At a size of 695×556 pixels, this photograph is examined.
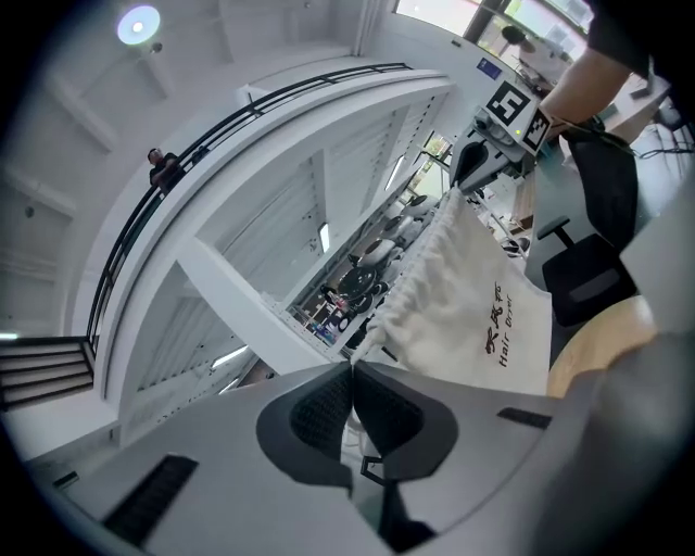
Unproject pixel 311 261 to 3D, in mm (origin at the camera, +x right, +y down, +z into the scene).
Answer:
(-839, -402, 3361)

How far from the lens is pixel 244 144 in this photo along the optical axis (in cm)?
92.6

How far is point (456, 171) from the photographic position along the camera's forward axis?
0.221 m

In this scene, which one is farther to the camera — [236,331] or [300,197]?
[300,197]

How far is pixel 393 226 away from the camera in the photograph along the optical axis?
1325mm

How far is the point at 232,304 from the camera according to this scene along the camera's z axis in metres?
0.834

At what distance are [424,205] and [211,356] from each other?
176.27 inches

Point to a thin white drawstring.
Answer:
[367,339]

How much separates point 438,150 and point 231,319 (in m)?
5.933

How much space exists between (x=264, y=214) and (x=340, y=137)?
1.192 m

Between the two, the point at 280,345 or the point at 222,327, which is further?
the point at 222,327

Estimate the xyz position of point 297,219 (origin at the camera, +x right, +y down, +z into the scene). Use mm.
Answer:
(-844, -942, 2401)

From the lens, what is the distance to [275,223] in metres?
2.005

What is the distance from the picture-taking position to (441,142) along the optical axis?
3461 millimetres

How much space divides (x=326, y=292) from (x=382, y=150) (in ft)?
10.857

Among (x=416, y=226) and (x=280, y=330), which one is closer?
(x=280, y=330)

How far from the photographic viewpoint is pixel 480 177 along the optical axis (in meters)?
0.192

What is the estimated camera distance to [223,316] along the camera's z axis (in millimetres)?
814
